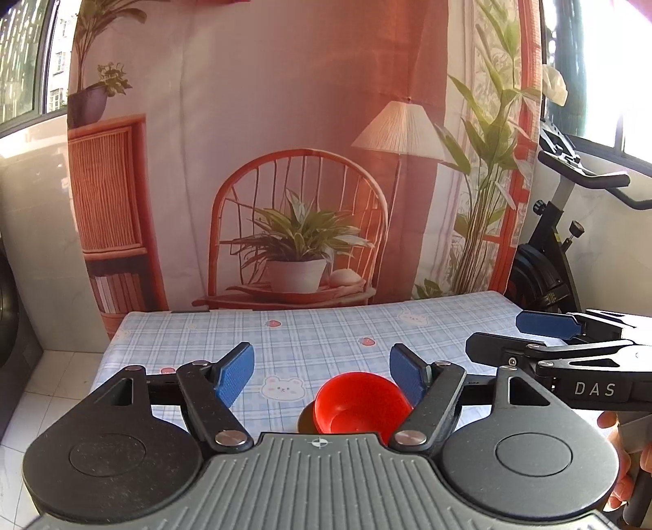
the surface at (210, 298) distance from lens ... 66.3 cm
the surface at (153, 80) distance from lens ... 41.6 cm
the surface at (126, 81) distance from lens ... 40.0 cm
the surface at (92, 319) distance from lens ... 97.5 cm
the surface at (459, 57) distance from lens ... 49.5 cm
